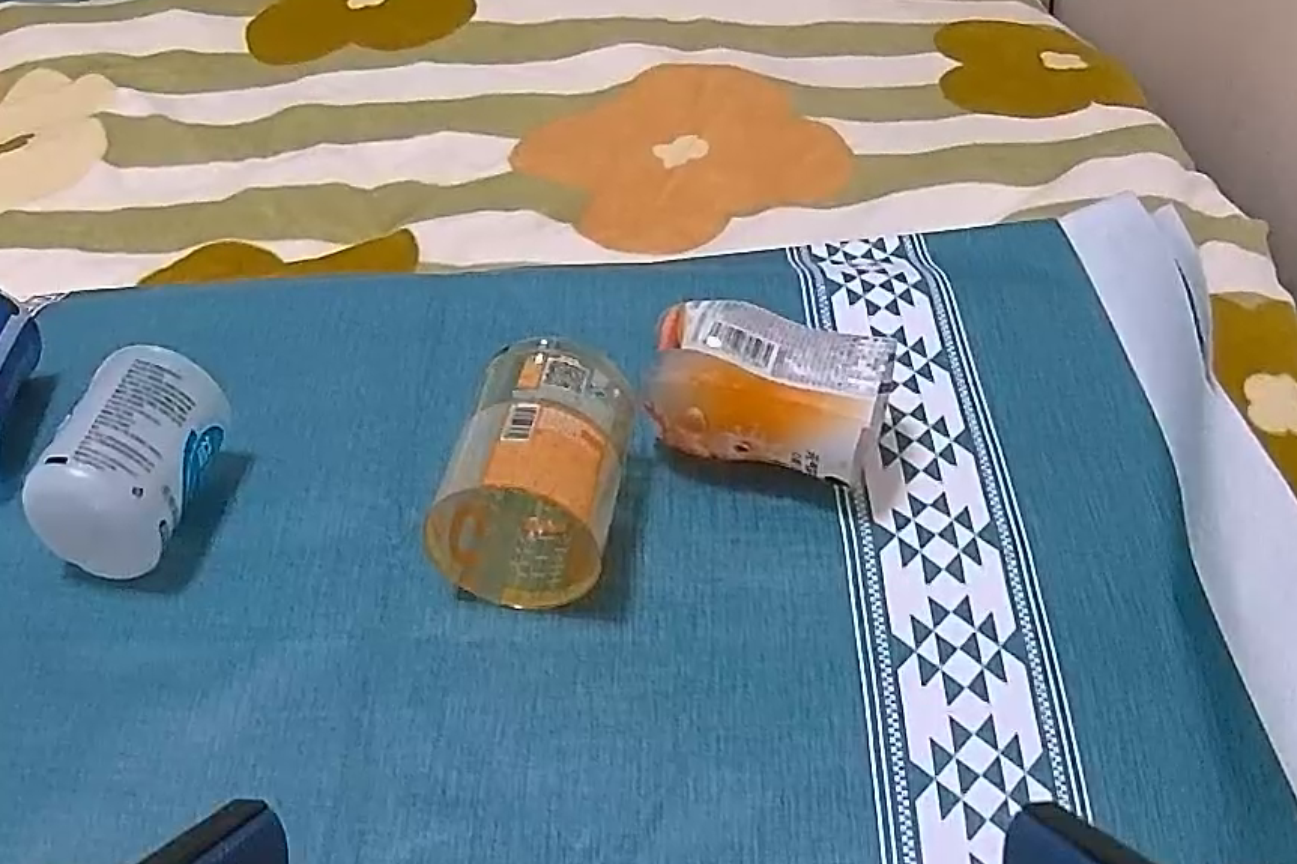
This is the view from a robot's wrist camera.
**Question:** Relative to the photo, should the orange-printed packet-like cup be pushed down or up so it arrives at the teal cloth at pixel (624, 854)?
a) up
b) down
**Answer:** b

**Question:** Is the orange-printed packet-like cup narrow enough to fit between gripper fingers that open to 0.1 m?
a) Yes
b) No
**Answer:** a

